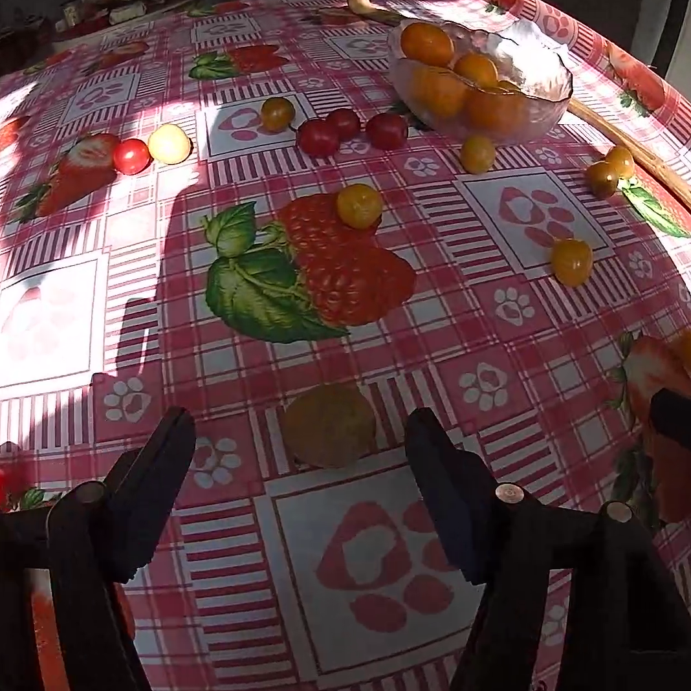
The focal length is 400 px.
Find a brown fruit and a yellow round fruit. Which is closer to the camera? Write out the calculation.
Brown fruit: at (327, 426), depth ≈ 10.9 cm
Yellow round fruit: at (169, 146), depth ≈ 20.0 cm
Depths: 10.9 < 20.0
Closer to the camera: brown fruit
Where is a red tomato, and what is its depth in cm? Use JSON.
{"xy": [130, 154], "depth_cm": 20.0}
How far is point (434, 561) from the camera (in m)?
0.099
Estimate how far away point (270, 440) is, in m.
0.125
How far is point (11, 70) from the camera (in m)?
2.122
